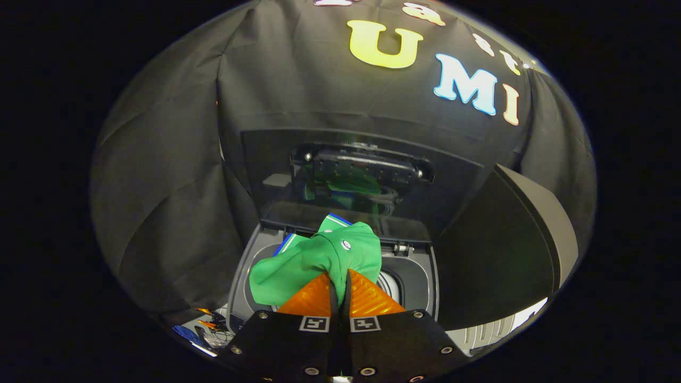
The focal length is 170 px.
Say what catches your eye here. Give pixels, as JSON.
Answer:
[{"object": "dark slanted panel", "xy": [511, 244]}]

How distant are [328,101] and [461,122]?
1.970 feet

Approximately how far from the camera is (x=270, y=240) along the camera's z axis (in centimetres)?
31.5

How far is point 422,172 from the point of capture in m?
0.234

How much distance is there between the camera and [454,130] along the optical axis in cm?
62.8

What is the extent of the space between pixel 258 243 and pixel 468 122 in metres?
0.955

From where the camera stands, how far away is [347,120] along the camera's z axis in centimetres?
62.2

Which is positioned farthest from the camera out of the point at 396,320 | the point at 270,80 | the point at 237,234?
the point at 237,234

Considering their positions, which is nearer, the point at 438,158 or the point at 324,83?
the point at 438,158

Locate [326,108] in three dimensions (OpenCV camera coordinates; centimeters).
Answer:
(-6.8, -39.1, 57.5)

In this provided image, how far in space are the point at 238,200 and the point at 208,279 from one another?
483mm

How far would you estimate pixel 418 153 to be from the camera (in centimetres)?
21.8

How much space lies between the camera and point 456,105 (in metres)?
0.552

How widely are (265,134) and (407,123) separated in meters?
0.620

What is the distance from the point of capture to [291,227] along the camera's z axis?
0.335 m

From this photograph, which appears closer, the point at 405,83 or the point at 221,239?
the point at 405,83

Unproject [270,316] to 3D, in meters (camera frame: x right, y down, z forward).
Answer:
(-0.038, 0.068, 0.062)

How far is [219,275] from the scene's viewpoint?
62.5 cm
